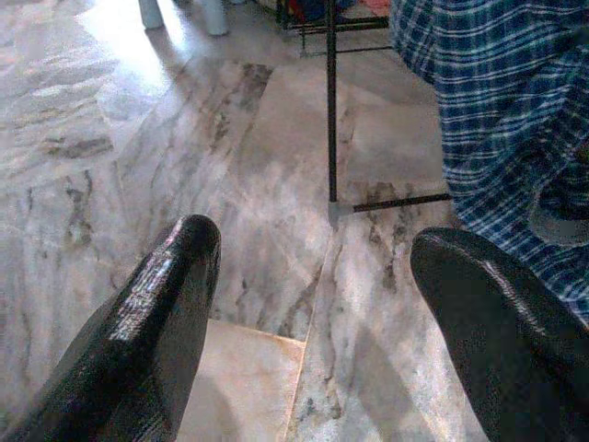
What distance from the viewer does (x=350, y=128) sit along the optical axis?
1.03 meters

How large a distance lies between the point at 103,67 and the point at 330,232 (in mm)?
936

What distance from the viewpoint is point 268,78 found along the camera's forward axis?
3.798 feet

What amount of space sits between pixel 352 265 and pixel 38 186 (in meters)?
0.80

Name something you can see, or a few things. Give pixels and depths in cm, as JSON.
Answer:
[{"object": "rack leg", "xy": [331, 110], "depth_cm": 70.9}]

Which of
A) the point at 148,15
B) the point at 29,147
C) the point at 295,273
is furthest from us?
the point at 148,15

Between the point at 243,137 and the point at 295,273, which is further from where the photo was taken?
the point at 243,137

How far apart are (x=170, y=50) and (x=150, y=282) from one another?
1371 mm

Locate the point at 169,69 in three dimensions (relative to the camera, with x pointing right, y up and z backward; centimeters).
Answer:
(-40.7, 48.1, -118.7)

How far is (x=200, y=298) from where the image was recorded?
0.274ft

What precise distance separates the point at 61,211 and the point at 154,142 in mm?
287

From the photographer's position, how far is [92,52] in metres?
1.24

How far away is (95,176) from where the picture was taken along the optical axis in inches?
37.31

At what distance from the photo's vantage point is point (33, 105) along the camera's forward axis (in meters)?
1.09

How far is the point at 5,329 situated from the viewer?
0.74 metres

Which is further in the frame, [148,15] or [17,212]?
[148,15]

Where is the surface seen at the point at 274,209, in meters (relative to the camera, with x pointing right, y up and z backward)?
(-0.053, 0.025, -0.887)

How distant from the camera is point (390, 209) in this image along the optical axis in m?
0.89
